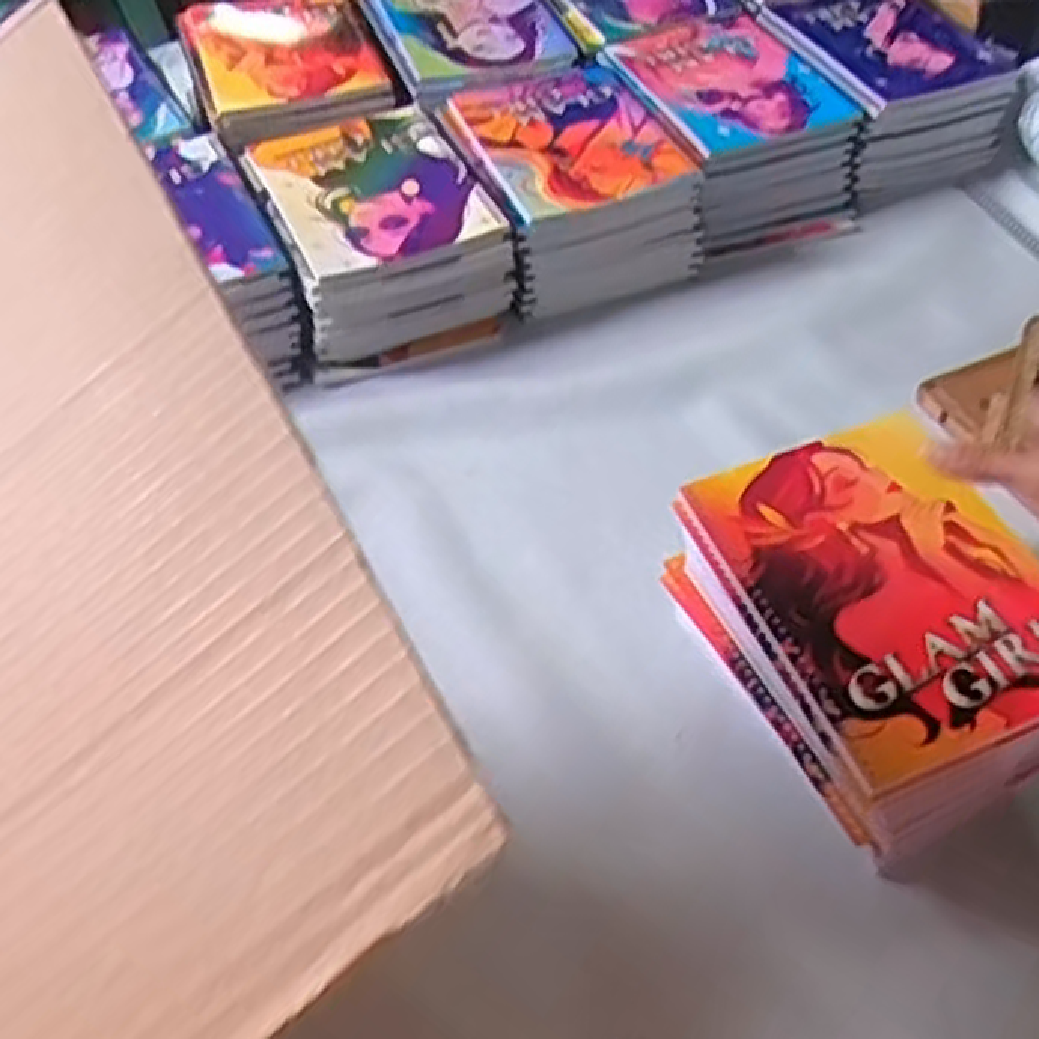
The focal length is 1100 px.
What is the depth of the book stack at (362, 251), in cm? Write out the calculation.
Opposite edges: (347, 118), (420, 340)
Actual span ≈ 18.6 cm
Span in the image = √((420 - 347)² + (340 - 118)²) = 234 px
Distance from the camera = focal length × actual span / span in the image = 1100 × 18.6 / 234 = 87.4 cm
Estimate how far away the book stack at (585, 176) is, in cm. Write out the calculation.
Opposite edges: (538, 77), (631, 296)
Actual span ≈ 20.1 cm
Span in the image = √((631 - 538)² + (296 - 77)²) = 238 px
Distance from the camera = focal length × actual span / span in the image = 1100 × 20.1 / 238 = 92.9 cm
